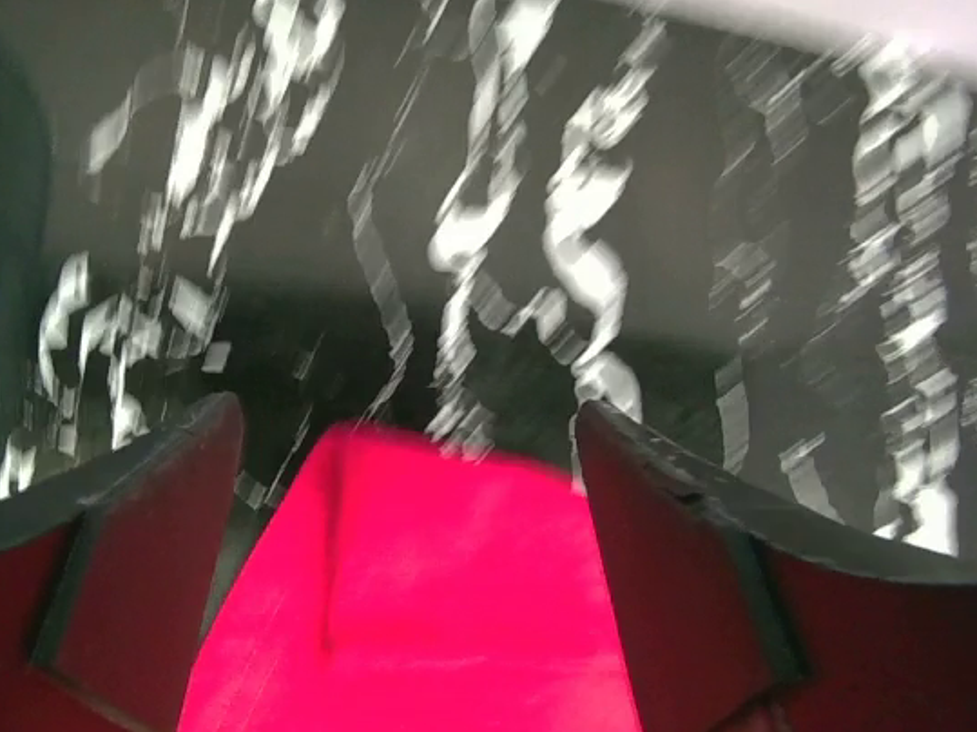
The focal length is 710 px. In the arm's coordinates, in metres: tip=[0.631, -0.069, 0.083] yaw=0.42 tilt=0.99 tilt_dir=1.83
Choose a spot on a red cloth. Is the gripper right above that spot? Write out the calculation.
Red cloth: at (417, 606)
Spot straight below the gripper: (356, 407)
Offset right in the image ≈ 0.020 m
Offset up in the image ≈ -0.059 m
Image right, in the arm's axes = (cos(yaw), sin(yaw)) = (cos(0.42), sin(0.42)) = (0.913, 0.408)
Image up, in the arm's axes = (-sin(yaw), cos(yaw)) = (-0.408, 0.913)
Move = offset right · image right + offset up · image up = 0.020 · (0.913, 0.408) + (-0.059) · (-0.408, 0.913) = (0.042, -0.046) m
Goal = tip + move = (0.631, -0.069) + (0.042, -0.046) = (0.673, -0.115) m
Distance to move = √(0.042² + (-0.046)²) = 0.062 m
Lined up (within 0.02 m)? 0.062 ≥ 0.02, so no
